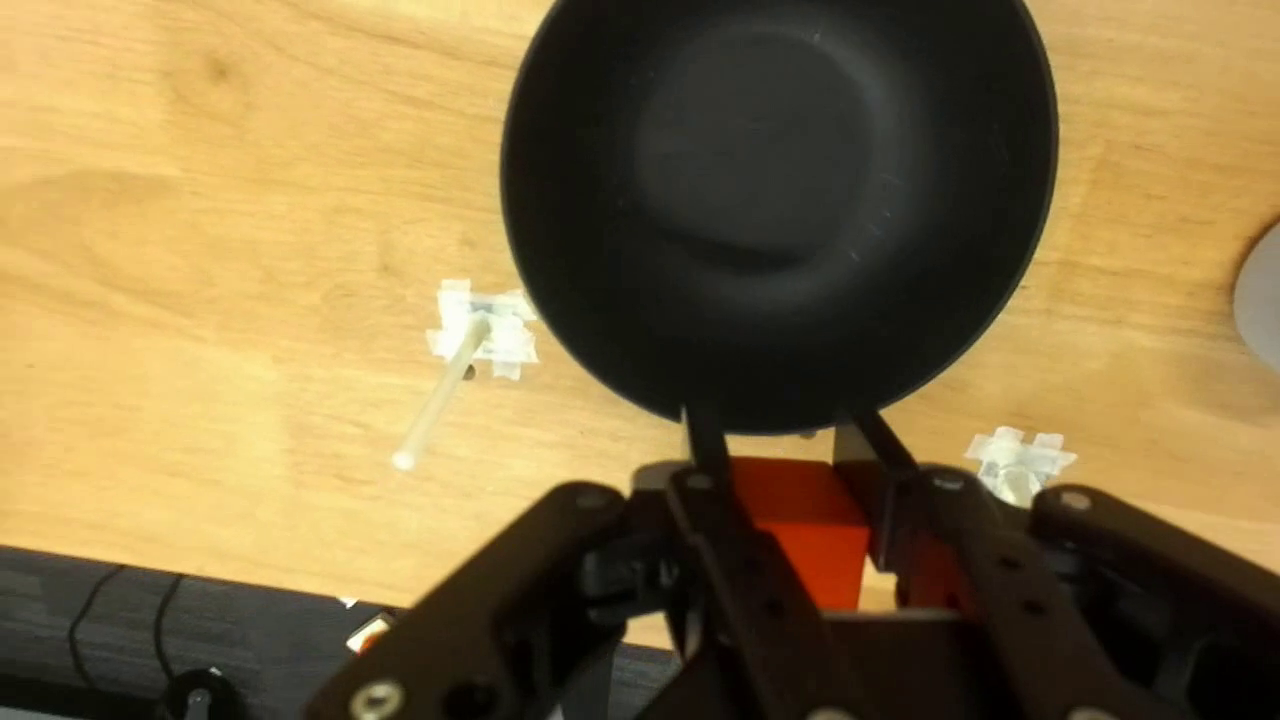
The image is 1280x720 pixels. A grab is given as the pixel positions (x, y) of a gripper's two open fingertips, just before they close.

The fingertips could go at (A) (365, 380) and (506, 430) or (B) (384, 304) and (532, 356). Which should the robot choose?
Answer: A

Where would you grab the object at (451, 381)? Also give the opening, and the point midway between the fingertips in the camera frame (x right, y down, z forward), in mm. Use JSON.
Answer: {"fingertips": [[399, 389], [475, 415]], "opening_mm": 30, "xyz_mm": [-77, 14, 276]}

